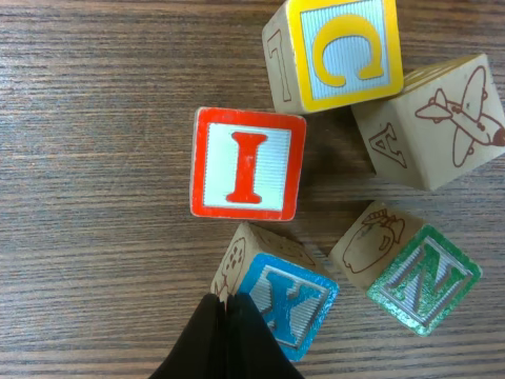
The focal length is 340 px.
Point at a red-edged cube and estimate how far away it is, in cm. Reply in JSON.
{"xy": [247, 142], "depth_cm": 9.2}
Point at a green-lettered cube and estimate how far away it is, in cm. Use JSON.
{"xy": [425, 282], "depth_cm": 10.8}
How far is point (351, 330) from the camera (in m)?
0.143
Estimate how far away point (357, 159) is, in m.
0.128
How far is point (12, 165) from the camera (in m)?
0.115
